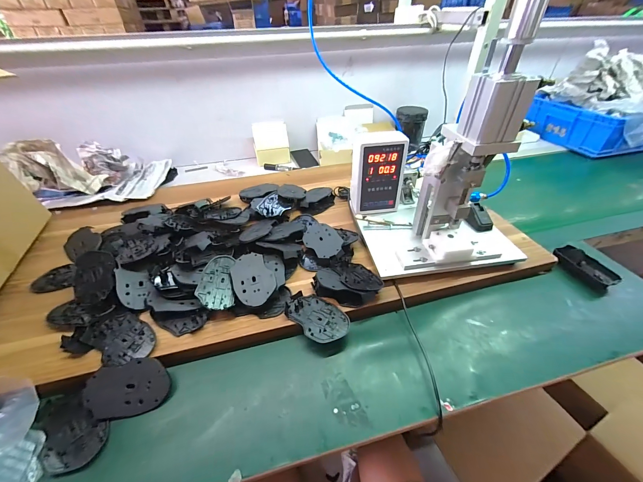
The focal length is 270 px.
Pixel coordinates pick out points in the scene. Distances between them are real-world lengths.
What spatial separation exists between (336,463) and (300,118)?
3.983 feet

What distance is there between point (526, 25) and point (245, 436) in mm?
626

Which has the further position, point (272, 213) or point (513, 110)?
point (272, 213)

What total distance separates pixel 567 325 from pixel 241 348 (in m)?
0.574

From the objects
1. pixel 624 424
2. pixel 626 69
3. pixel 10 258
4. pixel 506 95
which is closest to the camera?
pixel 506 95

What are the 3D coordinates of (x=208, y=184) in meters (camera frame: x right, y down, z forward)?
(-0.385, -0.191, 0.920)

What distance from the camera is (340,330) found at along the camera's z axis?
0.450m

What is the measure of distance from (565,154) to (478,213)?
84.6 centimetres

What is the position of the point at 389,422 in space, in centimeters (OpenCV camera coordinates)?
(9.4, 25.1, 37.3)

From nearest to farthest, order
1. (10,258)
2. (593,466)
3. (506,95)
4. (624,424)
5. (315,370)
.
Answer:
(506,95) → (315,370) → (10,258) → (593,466) → (624,424)

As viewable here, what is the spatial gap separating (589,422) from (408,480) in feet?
1.825

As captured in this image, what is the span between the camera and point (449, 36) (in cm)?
90.6

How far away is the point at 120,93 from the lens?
0.849 m

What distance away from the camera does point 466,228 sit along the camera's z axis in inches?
22.43

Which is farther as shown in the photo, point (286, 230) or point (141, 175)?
point (141, 175)

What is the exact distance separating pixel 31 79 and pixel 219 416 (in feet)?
3.056

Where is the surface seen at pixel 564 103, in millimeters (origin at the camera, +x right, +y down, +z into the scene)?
(941, -532, 1049)

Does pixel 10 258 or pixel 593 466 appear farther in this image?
pixel 593 466

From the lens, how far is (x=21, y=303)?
530 millimetres

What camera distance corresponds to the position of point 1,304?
51.0 centimetres

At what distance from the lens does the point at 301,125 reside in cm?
106.0

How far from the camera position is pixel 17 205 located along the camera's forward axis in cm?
60.3

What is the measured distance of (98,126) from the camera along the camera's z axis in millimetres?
844
